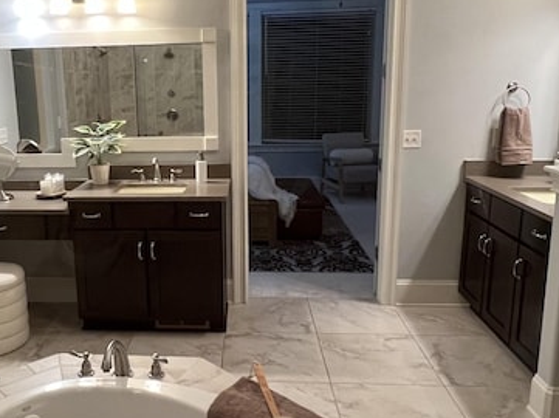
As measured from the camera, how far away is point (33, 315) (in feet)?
11.3

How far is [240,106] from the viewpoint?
11.2ft

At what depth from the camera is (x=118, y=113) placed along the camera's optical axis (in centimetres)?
347

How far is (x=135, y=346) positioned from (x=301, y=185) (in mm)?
2936

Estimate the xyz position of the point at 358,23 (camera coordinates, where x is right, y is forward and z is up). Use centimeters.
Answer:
(102, 747, 248)

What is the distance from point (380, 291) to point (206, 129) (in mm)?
1587

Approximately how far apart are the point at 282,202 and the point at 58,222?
223 cm

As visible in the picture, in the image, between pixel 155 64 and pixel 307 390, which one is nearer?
pixel 307 390

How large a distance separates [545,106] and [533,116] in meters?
0.10

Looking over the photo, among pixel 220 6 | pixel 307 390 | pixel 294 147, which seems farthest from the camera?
pixel 294 147

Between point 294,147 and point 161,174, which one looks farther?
point 294,147

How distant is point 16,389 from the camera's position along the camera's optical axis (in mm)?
1876

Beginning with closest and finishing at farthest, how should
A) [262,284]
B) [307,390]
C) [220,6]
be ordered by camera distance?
[307,390] → [220,6] → [262,284]

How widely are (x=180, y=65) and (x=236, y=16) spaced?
0.46m

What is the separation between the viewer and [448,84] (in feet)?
11.5

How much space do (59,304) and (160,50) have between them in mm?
1852

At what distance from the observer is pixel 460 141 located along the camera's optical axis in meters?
3.58

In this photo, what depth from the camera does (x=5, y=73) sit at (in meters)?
3.33

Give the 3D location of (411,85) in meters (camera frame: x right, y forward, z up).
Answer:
(0.79, 3.47, 0.76)

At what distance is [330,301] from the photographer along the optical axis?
3.85 metres

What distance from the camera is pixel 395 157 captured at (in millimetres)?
3552

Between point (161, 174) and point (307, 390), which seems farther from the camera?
point (161, 174)

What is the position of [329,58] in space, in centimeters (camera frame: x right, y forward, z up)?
(64, 755, 206)
